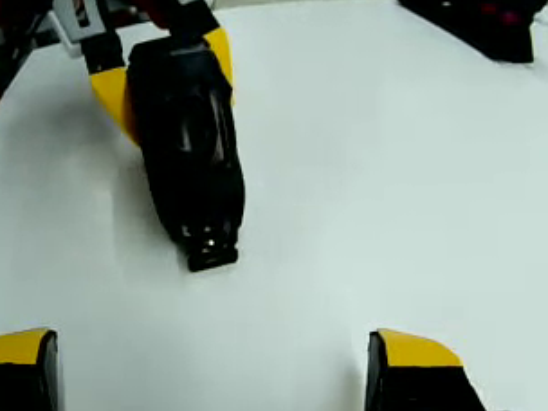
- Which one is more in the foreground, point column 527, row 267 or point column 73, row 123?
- The nearer one is point column 527, row 267.
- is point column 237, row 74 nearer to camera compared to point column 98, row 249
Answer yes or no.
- no
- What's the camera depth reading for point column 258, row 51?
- 35.2 centimeters, roughly.
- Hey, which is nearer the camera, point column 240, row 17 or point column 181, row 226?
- Closer: point column 181, row 226
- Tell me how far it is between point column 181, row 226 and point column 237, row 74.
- Estimated: 19.0 centimeters.
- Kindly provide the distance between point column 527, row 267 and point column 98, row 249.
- approx 23.0 centimeters
